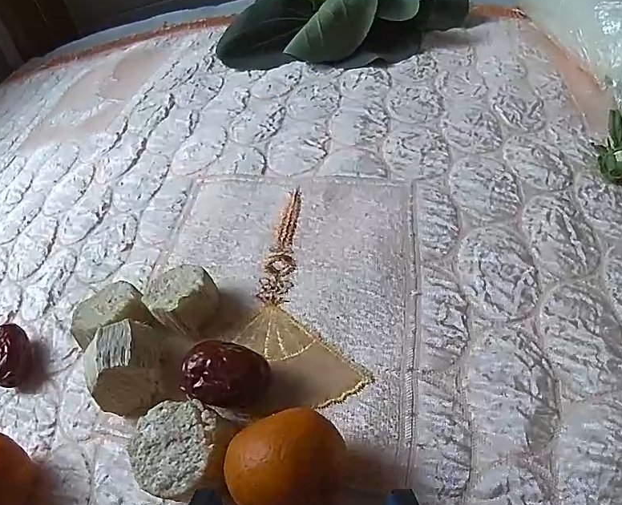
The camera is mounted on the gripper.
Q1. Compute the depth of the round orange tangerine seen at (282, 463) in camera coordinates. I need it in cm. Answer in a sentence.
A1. I'd say 10.4 centimetres.

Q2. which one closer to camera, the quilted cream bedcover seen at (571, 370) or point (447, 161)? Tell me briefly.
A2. The quilted cream bedcover seen at (571, 370), it seems.

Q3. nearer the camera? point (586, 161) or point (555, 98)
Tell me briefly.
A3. Point (586, 161), by the look of it.

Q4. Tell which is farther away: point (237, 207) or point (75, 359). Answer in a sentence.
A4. Point (237, 207) is farther.

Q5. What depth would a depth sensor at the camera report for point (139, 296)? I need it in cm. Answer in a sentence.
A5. Point (139, 296) sits about 17.1 centimetres away.

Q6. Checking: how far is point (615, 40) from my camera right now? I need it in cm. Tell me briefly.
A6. About 19.9 centimetres.

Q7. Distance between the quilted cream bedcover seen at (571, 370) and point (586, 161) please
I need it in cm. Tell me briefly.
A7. Roughly 11.4 centimetres in a straight line.

